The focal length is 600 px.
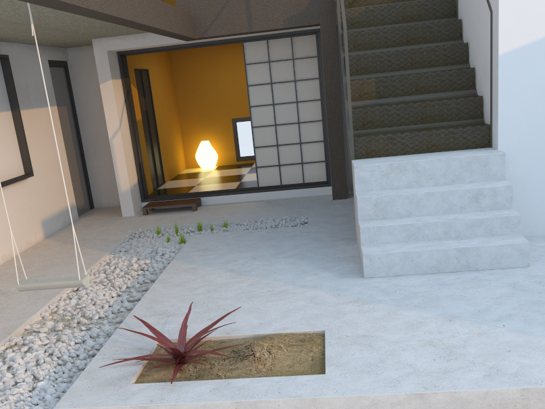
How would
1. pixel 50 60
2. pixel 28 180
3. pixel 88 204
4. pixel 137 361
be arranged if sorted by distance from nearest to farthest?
1. pixel 137 361
2. pixel 28 180
3. pixel 50 60
4. pixel 88 204

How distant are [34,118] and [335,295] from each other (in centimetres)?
468

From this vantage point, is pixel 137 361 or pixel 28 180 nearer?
pixel 137 361

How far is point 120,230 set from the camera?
695 centimetres

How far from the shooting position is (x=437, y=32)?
18.9ft

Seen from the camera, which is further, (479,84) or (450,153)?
(479,84)

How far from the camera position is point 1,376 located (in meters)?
3.48

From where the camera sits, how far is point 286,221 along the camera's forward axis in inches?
256

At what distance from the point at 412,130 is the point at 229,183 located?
4038mm

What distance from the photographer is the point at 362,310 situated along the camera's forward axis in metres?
3.72

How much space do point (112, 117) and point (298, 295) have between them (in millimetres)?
4344

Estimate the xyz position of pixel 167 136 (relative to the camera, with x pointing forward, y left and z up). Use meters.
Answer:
(9.68, 1.69, 1.08)

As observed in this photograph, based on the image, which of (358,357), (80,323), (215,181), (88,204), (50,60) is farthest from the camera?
(215,181)

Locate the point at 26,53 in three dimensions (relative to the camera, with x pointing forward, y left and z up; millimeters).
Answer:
(7018, 2836, 1736)

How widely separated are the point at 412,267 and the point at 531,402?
5.49 feet

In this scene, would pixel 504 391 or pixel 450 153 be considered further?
pixel 450 153

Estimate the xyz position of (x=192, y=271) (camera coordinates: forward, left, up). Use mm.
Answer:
(4897, 665, -553)

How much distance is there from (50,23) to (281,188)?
3468 mm

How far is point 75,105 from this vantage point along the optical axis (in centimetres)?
830

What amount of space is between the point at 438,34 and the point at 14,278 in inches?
179

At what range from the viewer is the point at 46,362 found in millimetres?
3615

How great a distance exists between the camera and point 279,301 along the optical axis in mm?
4012

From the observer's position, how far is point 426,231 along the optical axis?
14.5 ft
